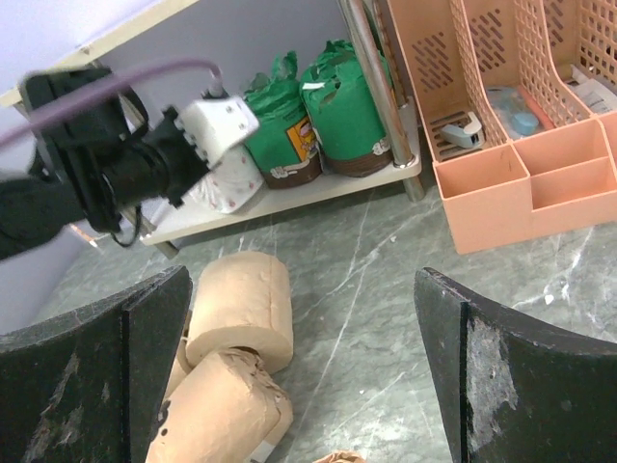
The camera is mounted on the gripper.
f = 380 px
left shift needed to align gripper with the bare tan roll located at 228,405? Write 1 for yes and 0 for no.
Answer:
1
